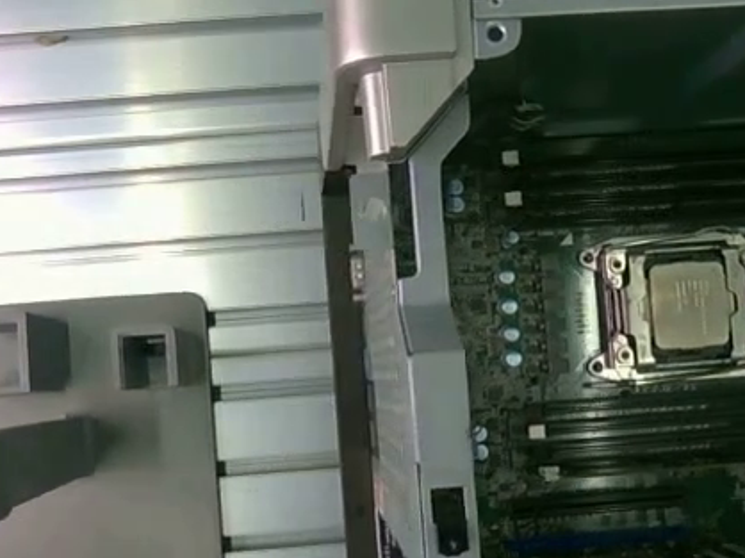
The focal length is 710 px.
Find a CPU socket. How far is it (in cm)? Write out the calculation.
Position in the image: (681, 295)
Endpoints: (673, 236), (687, 378)
Apparent span = √((687 - 673)² + (378 - 236)²) = 143 px
True span ≈ 7.3 cm
Depth = focal length · true span / apparent span = 710 · 7.3 / 143 = 36.2 cm
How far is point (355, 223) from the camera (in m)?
0.351
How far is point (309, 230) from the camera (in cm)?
37.8
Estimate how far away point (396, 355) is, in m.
0.231
